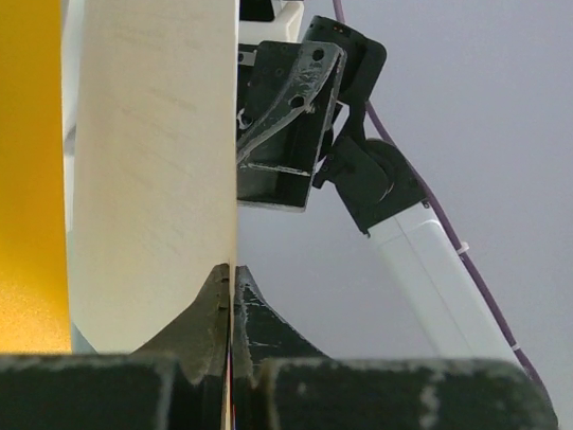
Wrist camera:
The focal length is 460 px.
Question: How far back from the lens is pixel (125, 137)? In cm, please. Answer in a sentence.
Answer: As far as I can tell, pixel (125, 137) is 18.2 centimeters from the camera.

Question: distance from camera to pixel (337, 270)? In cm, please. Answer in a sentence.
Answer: From where the picture was taken, pixel (337, 270) is about 71.2 centimeters away.

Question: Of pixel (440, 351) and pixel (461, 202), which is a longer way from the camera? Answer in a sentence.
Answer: Of pixel (440, 351) and pixel (461, 202), the more distant from the viewpoint is pixel (461, 202).

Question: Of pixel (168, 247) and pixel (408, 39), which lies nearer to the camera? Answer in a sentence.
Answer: Looking at pixel (168, 247) and pixel (408, 39), what sits nearer the lens is pixel (168, 247).

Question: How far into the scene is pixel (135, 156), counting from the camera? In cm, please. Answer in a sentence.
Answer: Pixel (135, 156) lies at roughly 17.7 centimeters from the camera.

